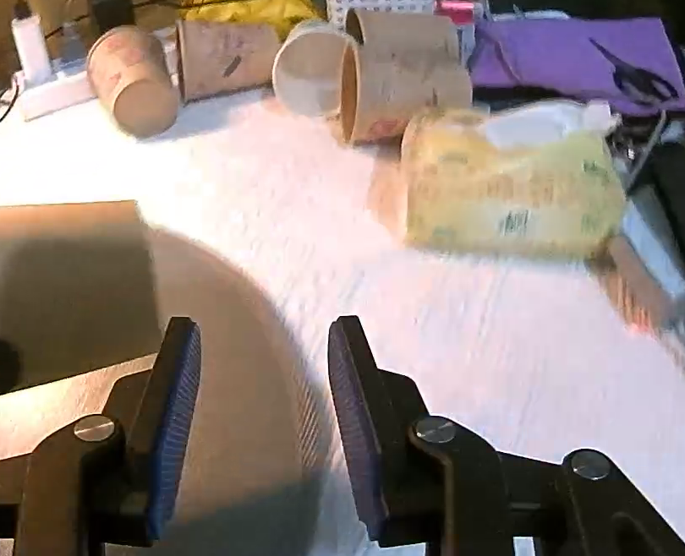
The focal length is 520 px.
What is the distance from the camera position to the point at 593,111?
0.841 feet

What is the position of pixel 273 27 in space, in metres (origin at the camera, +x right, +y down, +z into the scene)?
(-0.055, -0.210, 0.401)

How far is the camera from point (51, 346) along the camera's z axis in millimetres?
126

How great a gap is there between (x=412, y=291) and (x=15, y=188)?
11.47 inches

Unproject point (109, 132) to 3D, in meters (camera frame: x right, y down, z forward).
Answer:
(-0.189, -0.116, 0.382)

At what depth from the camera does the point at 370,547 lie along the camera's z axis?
0.585 feet

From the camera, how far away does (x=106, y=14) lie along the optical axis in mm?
393

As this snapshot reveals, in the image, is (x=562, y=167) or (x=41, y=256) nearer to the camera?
(x=41, y=256)

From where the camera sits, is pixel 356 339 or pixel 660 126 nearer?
pixel 356 339

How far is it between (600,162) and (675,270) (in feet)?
0.263

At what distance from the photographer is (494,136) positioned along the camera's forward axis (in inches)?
10.04

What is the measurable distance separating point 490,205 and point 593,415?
115 millimetres

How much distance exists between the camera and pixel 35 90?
0.388m

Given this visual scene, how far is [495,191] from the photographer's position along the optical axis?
0.832ft

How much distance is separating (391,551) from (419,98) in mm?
262

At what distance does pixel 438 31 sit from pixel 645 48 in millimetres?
205

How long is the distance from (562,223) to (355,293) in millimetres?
114

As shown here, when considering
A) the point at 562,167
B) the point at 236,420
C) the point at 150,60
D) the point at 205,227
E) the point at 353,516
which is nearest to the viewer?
the point at 353,516

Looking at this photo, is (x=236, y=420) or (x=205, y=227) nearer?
(x=236, y=420)

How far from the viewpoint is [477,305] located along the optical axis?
0.848ft

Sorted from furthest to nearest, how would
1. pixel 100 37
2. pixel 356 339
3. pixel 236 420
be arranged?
pixel 100 37
pixel 236 420
pixel 356 339

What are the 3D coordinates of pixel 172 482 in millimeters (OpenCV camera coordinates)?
(-27, 36, 81)

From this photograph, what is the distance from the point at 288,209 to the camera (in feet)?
1.031
